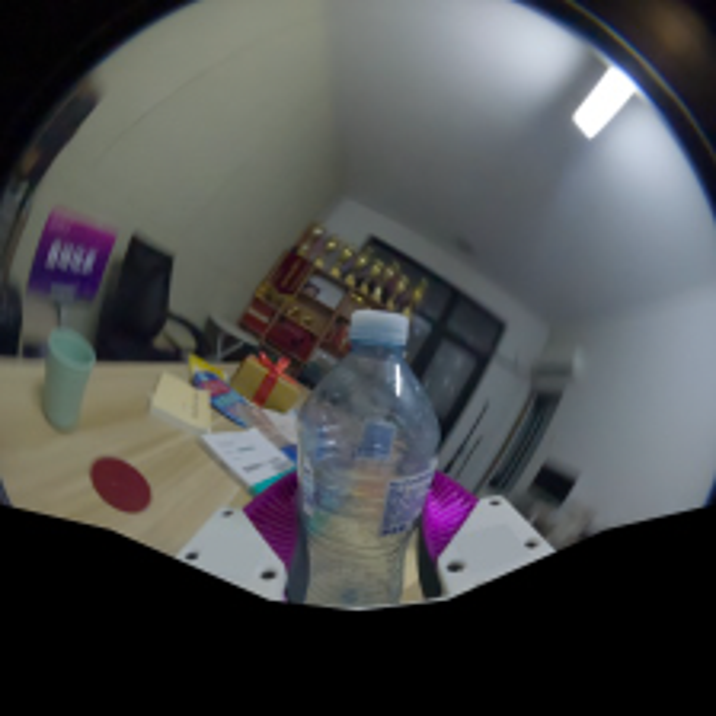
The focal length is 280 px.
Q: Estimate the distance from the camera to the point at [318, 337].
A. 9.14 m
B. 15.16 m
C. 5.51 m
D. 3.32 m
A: D
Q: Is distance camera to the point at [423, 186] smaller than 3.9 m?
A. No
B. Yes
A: B
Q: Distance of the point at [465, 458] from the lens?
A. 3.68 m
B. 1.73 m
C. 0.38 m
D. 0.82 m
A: A
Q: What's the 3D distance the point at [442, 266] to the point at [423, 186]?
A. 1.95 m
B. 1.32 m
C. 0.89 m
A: B
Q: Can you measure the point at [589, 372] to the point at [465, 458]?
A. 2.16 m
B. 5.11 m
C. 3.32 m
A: A
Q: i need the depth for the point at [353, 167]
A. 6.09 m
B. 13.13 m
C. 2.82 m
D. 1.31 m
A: C
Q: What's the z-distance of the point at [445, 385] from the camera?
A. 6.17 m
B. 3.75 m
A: B
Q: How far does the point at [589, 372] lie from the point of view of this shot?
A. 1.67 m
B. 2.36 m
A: B
